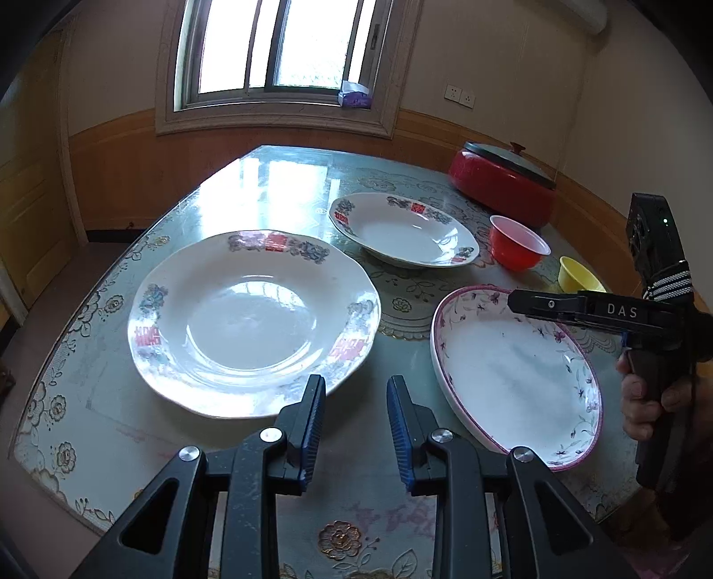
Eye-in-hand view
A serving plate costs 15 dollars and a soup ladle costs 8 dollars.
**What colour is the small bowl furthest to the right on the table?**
That small bowl is yellow.

**What is the depth value of the table seen at [268, 178]? Measure in mm.**
about 487 millimeters

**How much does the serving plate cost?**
The serving plate costs 15 dollars.

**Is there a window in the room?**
Yes, there is.

**Distance, the table seen at [268, 178] to the red lidded pot seen at [504, 185]? Measure in mm.**
about 548 millimeters

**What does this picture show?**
A table by a window holds plates, small bowls and a lidded pot, with gripper jaws in front and a hand holding another black device on the right.

